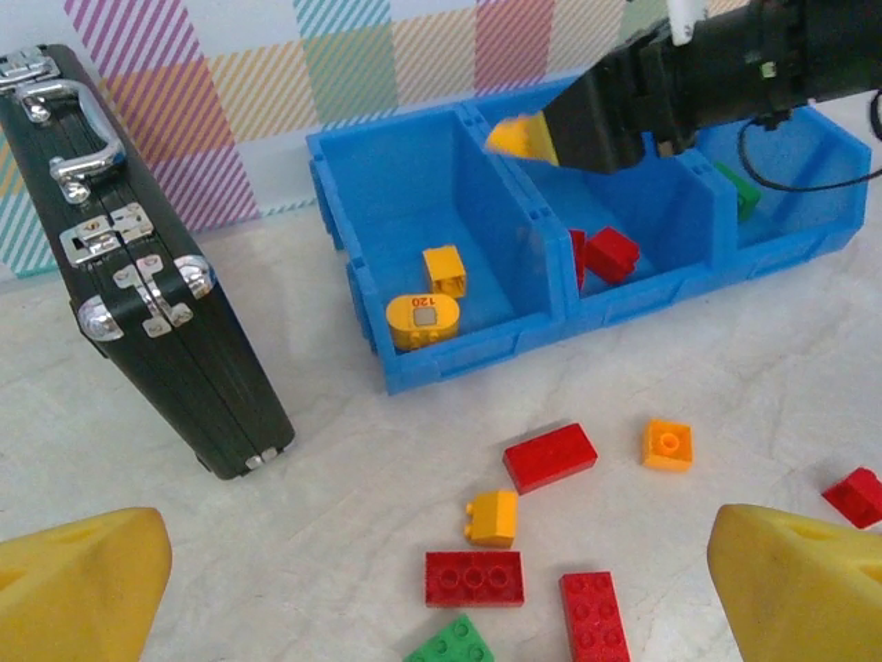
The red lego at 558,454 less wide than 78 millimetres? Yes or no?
Yes.
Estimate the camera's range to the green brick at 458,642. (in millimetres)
I'd estimate 334 millimetres.
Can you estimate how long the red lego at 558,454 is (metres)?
close to 0.066 metres
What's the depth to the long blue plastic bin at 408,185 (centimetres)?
About 55.6 centimetres from the camera.
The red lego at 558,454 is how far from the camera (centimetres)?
40.4 centimetres, roughly.
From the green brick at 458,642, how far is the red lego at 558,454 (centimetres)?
approx 14.6 centimetres
